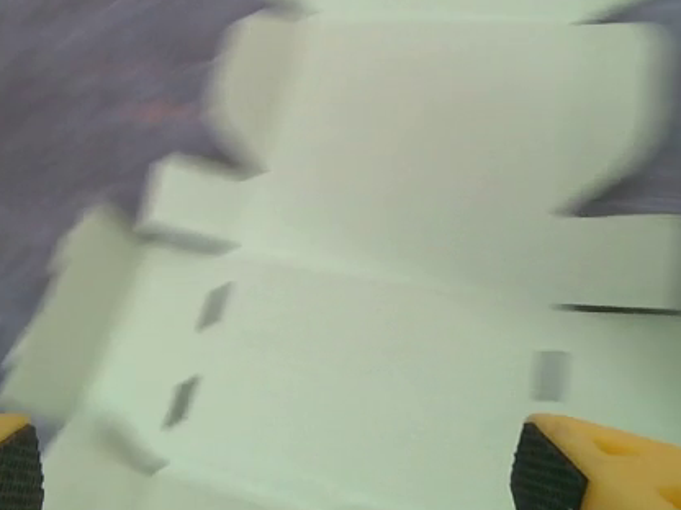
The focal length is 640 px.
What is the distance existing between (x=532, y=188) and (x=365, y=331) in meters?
0.096

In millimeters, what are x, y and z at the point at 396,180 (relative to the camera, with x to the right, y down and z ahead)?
(26, -35, 303)

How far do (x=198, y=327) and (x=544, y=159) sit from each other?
0.174 m

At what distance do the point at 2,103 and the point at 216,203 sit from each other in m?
0.174

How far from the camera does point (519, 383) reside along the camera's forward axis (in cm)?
26.3

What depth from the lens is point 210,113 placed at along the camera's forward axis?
338 millimetres

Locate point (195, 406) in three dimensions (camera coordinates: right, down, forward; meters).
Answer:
(-0.065, 0.067, 0.286)

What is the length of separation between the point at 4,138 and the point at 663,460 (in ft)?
1.263

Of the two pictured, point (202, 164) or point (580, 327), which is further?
point (202, 164)

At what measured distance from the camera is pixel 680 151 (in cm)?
28.1

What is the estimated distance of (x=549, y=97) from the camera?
0.301 meters

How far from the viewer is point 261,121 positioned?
1.082 ft

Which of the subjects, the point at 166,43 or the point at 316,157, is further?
the point at 166,43

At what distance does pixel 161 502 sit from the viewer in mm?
275

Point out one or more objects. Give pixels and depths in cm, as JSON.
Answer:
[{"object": "sheet", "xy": [431, 306], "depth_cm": 28.0}]

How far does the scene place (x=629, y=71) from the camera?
0.974 ft

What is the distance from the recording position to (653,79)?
29.3cm
